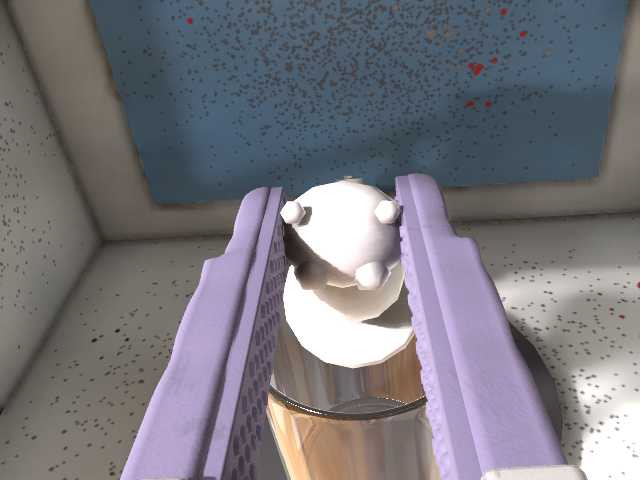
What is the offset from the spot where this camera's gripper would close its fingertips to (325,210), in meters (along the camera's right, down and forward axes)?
(-0.005, 0.001, -0.021)

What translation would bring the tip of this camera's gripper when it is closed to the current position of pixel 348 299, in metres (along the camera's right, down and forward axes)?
(0.002, 0.025, -0.002)

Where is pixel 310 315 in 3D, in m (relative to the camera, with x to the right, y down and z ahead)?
(-0.003, 0.025, 0.200)

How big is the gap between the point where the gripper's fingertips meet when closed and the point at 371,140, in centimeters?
23.2

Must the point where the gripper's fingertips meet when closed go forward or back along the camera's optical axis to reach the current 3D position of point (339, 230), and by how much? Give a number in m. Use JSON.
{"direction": "back", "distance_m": 0.024}

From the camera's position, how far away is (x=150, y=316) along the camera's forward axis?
0.390 meters

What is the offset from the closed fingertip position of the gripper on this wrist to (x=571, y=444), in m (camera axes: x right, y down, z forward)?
(0.110, 0.103, 0.116)

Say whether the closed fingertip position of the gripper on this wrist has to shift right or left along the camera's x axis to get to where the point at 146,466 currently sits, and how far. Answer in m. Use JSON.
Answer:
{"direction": "left", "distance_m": 0.029}

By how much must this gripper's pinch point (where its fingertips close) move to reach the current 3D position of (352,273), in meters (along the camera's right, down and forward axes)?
(0.002, 0.017, -0.020)

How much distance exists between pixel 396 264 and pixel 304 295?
3.4 centimetres

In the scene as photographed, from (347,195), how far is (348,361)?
0.067 m

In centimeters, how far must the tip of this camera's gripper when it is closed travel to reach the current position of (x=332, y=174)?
24.3

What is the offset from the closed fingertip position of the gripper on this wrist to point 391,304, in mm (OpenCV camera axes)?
(15, 28, 13)

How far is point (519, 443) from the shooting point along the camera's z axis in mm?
79

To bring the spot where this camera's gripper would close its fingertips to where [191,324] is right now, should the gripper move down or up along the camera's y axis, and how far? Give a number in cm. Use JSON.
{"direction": "down", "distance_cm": 2.4}

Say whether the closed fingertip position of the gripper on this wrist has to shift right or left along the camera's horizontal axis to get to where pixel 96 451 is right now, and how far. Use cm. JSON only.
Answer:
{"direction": "left", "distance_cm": 11.9}

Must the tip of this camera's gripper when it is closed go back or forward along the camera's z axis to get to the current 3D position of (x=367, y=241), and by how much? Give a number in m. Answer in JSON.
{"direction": "back", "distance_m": 0.023}

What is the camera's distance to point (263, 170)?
41.0 cm

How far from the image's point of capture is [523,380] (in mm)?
89

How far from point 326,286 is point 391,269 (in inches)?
0.72
